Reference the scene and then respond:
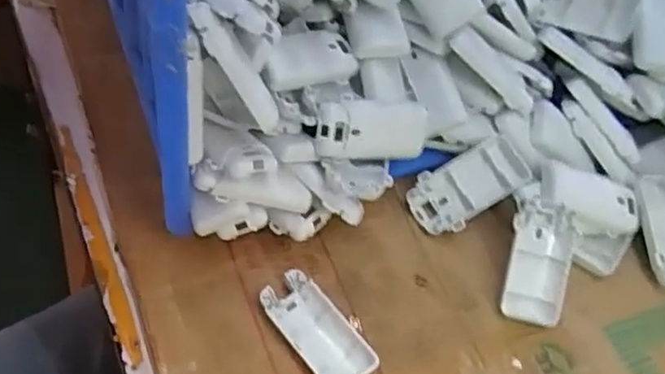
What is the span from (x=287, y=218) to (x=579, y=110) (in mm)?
277

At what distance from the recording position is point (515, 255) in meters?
0.532

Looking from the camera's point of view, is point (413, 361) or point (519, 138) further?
point (519, 138)

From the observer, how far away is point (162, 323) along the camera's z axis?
0.469 m

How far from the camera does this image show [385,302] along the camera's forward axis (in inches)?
20.46

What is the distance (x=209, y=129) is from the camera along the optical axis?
0.463 metres

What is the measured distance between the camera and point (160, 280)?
48.6 cm

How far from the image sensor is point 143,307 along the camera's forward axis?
0.473 m

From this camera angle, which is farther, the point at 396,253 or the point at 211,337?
the point at 396,253

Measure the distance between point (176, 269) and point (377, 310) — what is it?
0.161 m

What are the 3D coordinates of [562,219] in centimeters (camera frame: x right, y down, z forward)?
(17.7, 2.6, 53.8)

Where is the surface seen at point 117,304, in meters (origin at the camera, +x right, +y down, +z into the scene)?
(-0.163, 0.089, 0.472)

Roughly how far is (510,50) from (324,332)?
0.926ft

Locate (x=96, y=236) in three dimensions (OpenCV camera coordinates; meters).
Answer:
(-0.189, 0.039, 0.497)

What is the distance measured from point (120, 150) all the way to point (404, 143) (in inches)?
9.22

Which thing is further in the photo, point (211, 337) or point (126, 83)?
point (126, 83)

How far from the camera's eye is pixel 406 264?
0.540 m

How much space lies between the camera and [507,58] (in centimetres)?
57.3

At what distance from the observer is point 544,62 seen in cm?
61.9

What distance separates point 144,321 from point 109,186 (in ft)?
0.408

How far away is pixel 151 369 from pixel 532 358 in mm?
286
